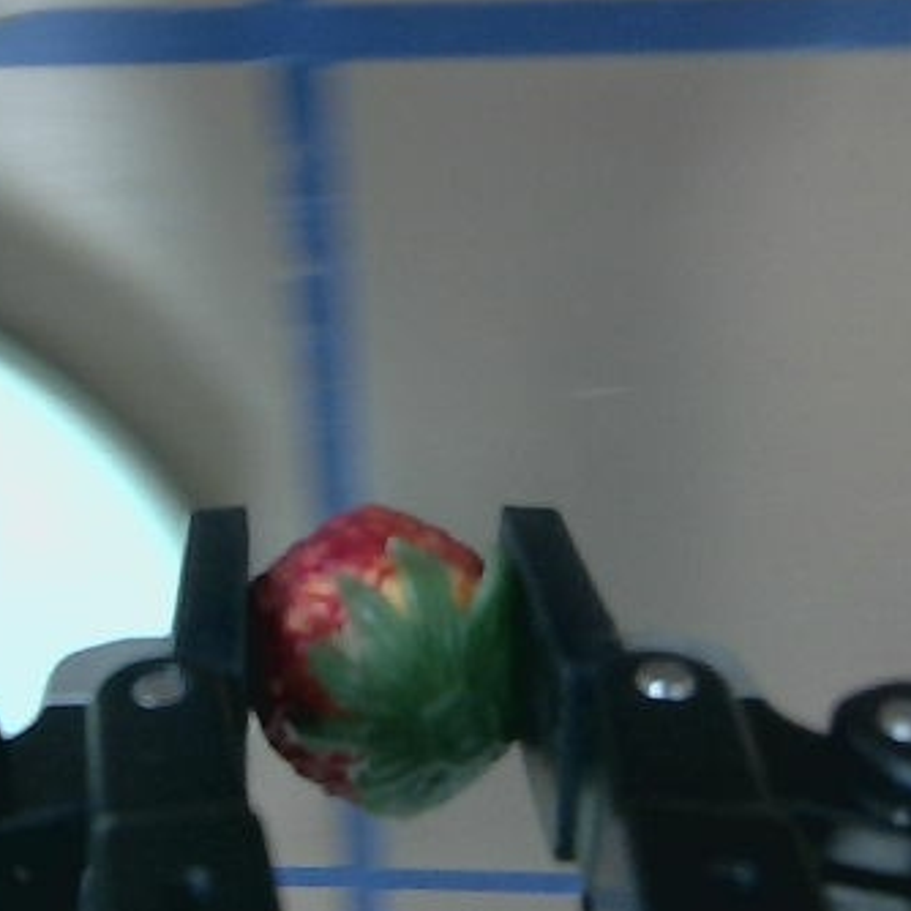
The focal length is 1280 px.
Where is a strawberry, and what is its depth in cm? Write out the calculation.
Location: (383, 642)
Endpoints: (375, 505), (389, 813)
Apparent size = sqrt((389 - 375)^2 + (813 - 505)^2) = 308 px
Real size ≈ 3.2 cm
Distance = focal length * real size / apparent size = 1280 * 3.2 / 308 = 13.3 cm
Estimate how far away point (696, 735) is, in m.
0.103
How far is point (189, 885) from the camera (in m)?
0.079
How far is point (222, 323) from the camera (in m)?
0.226
